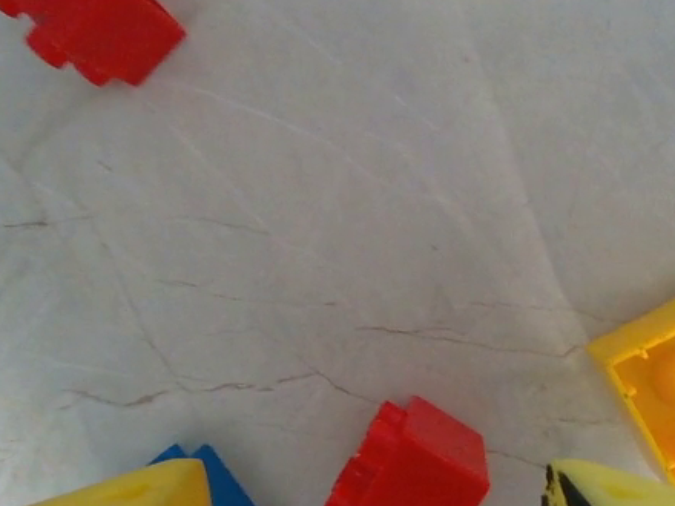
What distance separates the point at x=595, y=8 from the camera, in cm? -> approximately 13.6 cm
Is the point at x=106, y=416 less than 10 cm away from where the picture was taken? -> no
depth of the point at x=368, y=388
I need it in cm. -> approximately 14.6 cm
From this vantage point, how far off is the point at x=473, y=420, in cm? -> approximately 14.2 cm
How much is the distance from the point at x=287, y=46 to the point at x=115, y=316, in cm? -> approximately 8.2 cm
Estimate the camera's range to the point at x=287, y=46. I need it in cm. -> approximately 14.9 cm
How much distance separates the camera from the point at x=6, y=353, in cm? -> approximately 16.5 cm
